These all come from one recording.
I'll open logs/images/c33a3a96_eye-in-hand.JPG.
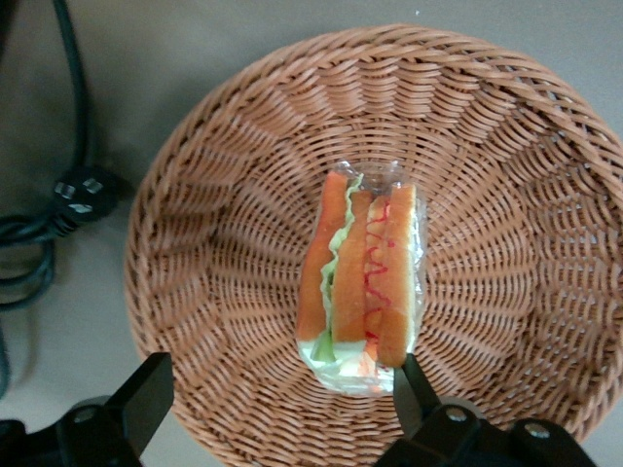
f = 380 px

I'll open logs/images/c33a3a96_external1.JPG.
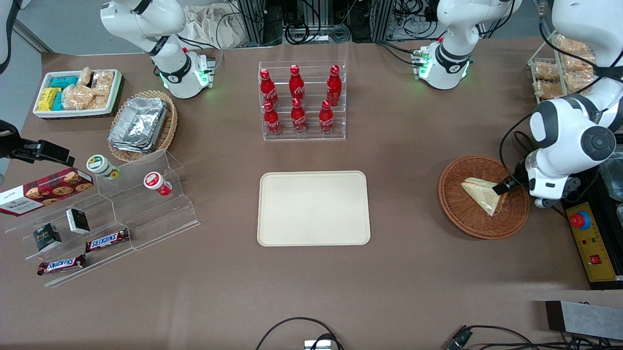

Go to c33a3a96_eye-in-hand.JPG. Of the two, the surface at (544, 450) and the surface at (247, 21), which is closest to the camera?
surface at (544, 450)

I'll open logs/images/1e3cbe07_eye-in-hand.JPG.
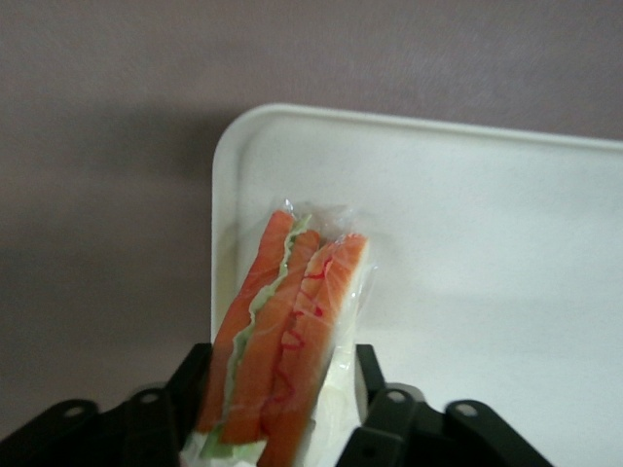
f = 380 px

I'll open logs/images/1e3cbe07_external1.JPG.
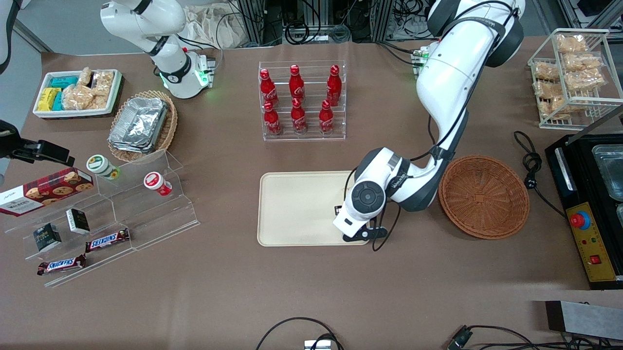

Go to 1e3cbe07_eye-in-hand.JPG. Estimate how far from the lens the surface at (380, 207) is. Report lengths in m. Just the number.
0.200

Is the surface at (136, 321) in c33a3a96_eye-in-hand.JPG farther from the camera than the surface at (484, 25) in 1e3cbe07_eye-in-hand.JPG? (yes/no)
Yes.

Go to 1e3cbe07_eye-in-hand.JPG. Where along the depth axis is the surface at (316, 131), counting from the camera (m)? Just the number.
0.189

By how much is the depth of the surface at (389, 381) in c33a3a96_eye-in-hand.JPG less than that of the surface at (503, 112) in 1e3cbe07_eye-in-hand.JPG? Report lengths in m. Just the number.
0.025

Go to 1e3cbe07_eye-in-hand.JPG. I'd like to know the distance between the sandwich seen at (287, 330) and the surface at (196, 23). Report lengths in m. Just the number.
0.149

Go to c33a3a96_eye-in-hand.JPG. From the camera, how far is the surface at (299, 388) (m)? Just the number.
0.278

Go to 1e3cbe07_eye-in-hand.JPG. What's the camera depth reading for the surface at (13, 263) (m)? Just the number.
0.224

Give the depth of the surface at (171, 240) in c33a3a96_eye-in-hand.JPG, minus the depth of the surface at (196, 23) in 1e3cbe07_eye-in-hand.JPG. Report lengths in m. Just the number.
0.051

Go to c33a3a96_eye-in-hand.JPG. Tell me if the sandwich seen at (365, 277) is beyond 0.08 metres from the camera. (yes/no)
Yes.

